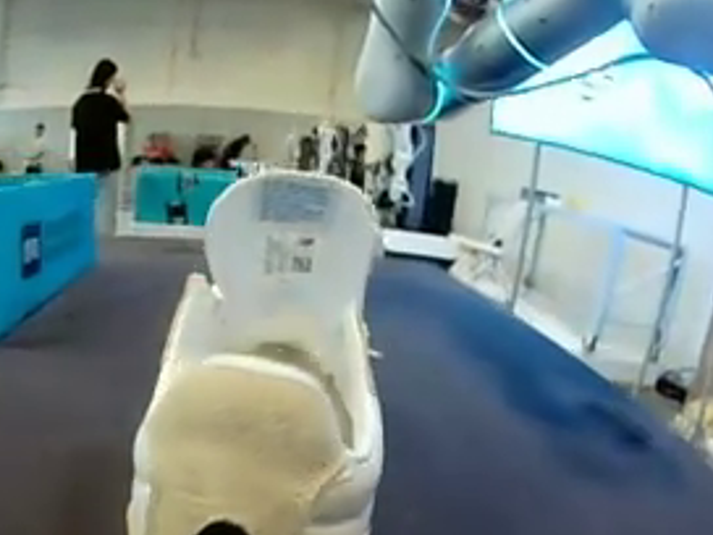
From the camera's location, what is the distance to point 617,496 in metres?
0.33

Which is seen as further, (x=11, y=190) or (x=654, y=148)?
(x=654, y=148)

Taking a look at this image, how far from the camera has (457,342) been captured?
0.62 m

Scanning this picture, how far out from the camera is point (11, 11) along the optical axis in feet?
18.00

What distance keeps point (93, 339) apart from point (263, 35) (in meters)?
6.76

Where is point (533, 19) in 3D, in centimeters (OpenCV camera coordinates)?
(21.4, -30.4, 59.4)

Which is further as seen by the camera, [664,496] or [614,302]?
[614,302]

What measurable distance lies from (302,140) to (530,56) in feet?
19.37

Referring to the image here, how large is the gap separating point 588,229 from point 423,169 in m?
1.28

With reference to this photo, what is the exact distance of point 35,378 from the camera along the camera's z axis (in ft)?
1.19

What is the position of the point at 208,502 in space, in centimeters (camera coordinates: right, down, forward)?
(-3.6, 5.7, 12.5)

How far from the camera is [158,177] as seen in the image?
157.4 centimetres

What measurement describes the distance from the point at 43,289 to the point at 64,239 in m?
0.09

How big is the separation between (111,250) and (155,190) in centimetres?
75.3

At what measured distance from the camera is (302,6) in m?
6.50

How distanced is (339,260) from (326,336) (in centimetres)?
3.4

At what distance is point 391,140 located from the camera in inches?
168.77

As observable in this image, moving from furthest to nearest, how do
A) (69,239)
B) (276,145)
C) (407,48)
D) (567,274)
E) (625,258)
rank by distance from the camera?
(276,145)
(567,274)
(625,258)
(407,48)
(69,239)

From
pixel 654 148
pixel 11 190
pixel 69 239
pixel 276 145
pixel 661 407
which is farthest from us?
pixel 276 145

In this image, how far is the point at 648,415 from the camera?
500mm

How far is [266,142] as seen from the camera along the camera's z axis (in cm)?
636.2

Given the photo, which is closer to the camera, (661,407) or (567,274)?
(661,407)

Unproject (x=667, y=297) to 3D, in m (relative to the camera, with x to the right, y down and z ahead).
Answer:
(1.844, 0.068, 2.934)
